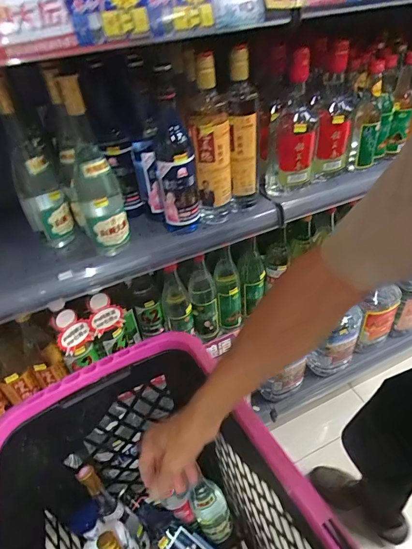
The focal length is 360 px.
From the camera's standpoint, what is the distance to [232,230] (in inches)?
27.11

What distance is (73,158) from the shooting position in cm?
56.7

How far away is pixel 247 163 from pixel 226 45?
0.589 ft

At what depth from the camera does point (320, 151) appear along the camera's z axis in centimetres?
69.8

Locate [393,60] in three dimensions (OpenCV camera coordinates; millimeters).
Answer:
(356, -406, 688)

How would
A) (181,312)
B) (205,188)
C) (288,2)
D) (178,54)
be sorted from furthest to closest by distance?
(181,312) → (205,188) → (178,54) → (288,2)

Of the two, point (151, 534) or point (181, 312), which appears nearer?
point (151, 534)

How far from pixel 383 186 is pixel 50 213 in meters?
0.511

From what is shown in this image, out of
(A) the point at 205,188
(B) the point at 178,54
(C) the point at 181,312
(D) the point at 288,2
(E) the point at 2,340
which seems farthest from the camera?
(C) the point at 181,312

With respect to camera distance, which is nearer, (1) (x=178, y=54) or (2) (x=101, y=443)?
(1) (x=178, y=54)

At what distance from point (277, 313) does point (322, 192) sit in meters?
0.426

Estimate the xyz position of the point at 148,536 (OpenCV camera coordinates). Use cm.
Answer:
(-10.5, 47.8, 66.4)

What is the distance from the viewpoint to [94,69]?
46.2 centimetres

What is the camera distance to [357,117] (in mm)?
706

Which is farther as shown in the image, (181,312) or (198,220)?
(181,312)

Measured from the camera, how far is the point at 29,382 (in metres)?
0.711

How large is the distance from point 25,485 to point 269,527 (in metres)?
0.412

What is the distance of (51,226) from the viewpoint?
2.039ft

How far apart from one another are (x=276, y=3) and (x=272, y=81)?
6.94 inches

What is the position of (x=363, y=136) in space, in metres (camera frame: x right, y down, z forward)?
(0.316, -0.278, 0.729)

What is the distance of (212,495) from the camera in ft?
2.318

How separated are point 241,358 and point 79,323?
401 millimetres

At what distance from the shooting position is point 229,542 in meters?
0.701
